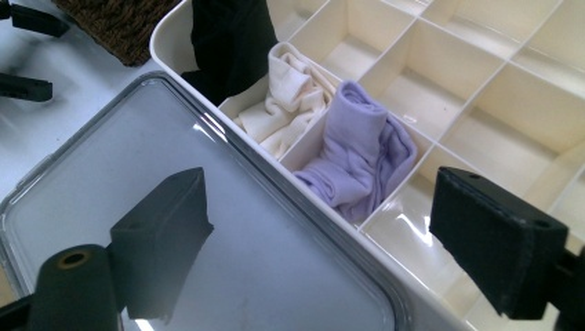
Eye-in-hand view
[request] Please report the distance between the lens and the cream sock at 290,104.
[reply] Roughly 18.4 cm
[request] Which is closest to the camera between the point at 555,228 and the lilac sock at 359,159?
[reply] The point at 555,228
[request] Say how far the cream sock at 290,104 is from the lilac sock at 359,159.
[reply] Roughly 5.4 cm
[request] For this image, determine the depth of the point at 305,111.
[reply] Roughly 19.2 cm
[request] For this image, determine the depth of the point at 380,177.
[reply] Roughly 17.5 cm
